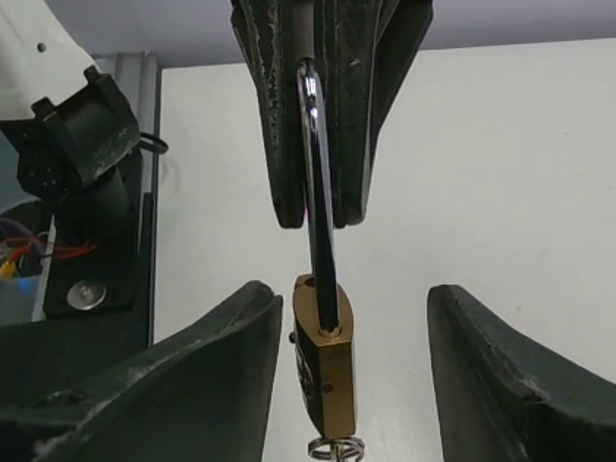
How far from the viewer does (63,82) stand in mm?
418

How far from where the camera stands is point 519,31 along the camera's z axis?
78.5 centimetres

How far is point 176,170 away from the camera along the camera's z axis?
23.52 inches

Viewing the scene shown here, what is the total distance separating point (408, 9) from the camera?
15.4 centimetres

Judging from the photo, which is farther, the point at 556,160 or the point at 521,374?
the point at 556,160

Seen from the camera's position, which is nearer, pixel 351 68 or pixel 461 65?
pixel 351 68

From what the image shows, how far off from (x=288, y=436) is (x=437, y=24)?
58.5cm

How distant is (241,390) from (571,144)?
612mm

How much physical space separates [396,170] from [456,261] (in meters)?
0.13

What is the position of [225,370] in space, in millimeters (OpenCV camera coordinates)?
(-13, 22, 94)

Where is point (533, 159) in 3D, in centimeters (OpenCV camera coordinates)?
(24.4, -7.8, 60.3)

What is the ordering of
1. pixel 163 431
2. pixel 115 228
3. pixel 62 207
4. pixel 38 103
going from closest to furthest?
pixel 163 431 → pixel 38 103 → pixel 62 207 → pixel 115 228

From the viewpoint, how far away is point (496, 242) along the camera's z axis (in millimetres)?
525

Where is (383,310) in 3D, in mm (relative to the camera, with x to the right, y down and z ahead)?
(64, 66, 479)

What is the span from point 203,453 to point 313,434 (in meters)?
0.35

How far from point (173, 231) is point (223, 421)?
46.3 cm

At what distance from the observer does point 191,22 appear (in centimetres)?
72.0

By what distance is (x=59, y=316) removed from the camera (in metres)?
0.48

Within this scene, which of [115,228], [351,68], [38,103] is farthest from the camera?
[115,228]

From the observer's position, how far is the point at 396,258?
0.52 m

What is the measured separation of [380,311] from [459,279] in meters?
0.08

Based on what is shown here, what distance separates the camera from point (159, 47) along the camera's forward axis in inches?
29.13

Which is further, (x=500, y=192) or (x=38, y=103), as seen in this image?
(x=500, y=192)
